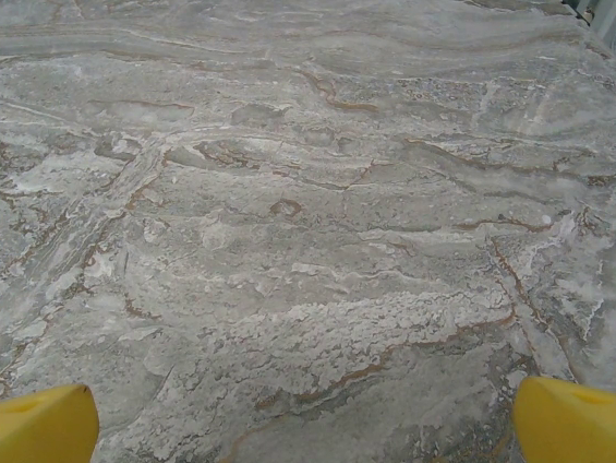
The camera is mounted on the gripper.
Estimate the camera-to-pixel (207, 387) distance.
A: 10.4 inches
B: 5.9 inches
B
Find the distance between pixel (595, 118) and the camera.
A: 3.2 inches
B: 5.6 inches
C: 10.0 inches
C
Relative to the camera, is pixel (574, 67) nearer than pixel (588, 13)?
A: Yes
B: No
A
